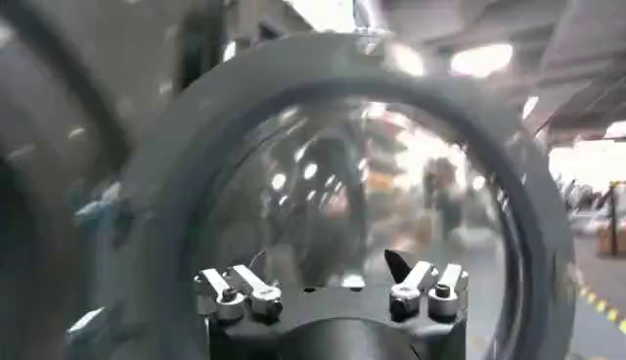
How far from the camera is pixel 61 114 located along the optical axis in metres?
0.303

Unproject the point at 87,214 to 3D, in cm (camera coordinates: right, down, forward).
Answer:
(-22.5, 3.0, 31.9)

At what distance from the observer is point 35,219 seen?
29.9cm

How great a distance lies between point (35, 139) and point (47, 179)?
0.123ft

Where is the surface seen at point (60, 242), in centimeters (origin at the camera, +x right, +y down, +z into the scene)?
(-24.5, 5.6, 31.0)

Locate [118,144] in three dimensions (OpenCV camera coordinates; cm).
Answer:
(-21.0, -4.3, 34.6)

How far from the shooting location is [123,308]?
12.30 inches

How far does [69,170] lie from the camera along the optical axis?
1.024 ft

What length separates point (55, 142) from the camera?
0.988 ft

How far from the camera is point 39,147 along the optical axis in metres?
0.293

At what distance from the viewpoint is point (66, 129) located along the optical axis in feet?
1.006

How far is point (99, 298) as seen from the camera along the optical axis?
31.2 cm

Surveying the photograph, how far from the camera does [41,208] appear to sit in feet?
0.983

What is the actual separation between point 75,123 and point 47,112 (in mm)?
23

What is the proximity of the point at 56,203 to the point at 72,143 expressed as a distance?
0.197 ft
